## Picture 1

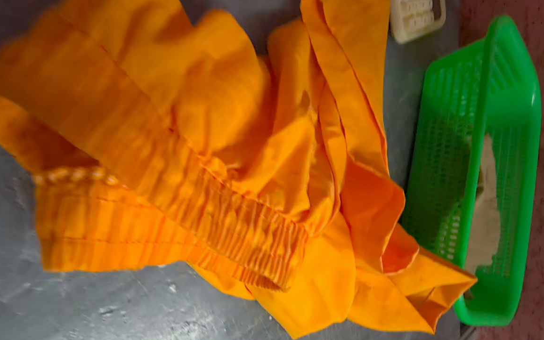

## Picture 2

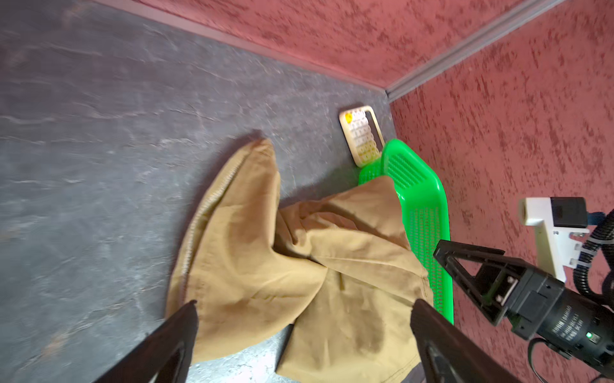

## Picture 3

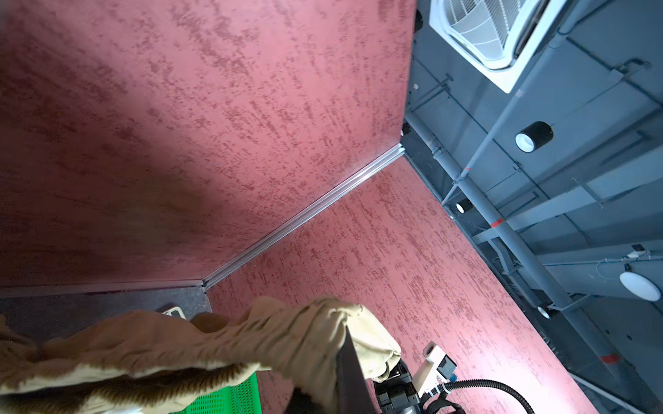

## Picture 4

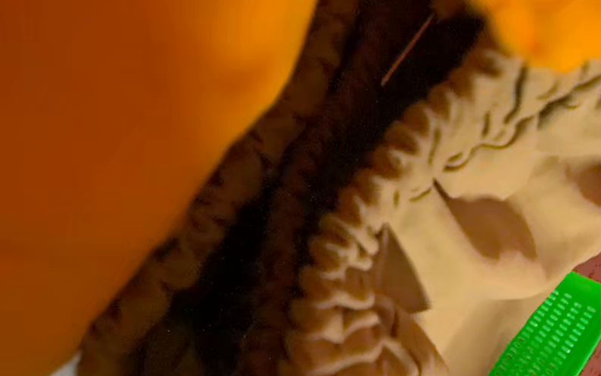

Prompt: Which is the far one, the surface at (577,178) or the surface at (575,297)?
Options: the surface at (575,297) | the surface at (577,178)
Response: the surface at (575,297)

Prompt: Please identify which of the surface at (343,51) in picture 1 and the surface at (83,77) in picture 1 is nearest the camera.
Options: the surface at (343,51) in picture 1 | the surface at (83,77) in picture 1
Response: the surface at (83,77) in picture 1

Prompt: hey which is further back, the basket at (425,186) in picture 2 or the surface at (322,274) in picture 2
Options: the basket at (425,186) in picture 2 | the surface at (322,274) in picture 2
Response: the basket at (425,186) in picture 2

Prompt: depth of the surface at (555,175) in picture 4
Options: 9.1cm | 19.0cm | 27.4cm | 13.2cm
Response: 13.2cm

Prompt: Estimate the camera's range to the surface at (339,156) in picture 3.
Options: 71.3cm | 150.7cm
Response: 71.3cm

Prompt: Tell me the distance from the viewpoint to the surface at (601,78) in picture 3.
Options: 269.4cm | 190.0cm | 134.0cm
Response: 190.0cm

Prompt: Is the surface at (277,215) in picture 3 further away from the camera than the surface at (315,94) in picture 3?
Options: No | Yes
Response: Yes

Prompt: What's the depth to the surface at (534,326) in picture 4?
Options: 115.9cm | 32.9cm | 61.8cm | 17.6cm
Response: 61.8cm

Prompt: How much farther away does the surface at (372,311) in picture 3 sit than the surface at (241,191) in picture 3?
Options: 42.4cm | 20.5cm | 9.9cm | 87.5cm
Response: 20.5cm

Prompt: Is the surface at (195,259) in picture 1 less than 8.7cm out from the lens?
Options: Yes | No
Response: No

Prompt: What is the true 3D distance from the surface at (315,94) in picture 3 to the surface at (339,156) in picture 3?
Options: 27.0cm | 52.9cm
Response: 27.0cm

